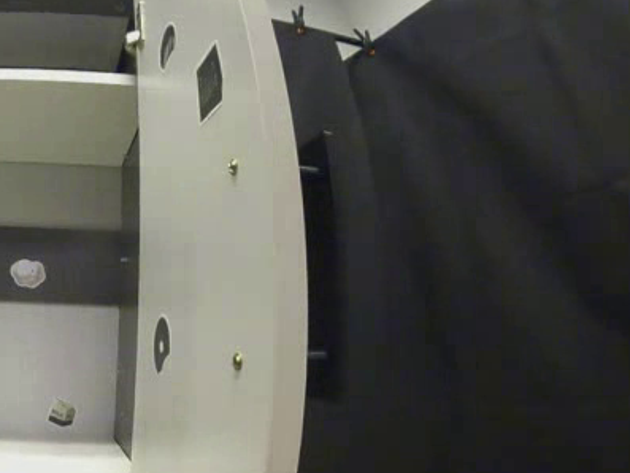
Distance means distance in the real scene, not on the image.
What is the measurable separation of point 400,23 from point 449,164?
1.599 feet

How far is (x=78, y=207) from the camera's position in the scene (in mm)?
692

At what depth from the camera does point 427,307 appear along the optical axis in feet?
3.482

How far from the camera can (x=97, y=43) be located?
0.657 meters

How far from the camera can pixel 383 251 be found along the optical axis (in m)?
1.180

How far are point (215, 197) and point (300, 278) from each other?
0.294 ft

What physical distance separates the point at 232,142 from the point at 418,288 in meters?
0.904

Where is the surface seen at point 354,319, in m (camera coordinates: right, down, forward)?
(0.094, 0.196, 1.107)

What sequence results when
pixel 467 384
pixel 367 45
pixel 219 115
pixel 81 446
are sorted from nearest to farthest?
pixel 219 115 < pixel 81 446 < pixel 467 384 < pixel 367 45

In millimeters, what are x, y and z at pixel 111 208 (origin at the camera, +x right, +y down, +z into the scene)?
(-302, -49, 717)

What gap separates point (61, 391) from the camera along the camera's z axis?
2.022 ft

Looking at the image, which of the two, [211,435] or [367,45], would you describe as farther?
[367,45]

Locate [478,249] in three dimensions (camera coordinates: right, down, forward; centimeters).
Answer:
(34.6, 2.3, 100.8)

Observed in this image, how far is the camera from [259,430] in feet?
0.612

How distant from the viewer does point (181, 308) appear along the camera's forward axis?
30.0 centimetres

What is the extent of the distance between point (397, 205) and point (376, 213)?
0.056 metres

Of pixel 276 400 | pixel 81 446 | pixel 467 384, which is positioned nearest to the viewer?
pixel 276 400

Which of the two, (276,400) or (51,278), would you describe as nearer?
(276,400)

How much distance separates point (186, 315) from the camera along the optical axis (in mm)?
292

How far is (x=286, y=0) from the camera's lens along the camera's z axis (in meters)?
1.952

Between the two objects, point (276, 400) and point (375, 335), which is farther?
point (375, 335)

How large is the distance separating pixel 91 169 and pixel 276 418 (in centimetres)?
65.9

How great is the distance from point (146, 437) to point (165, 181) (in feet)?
0.722
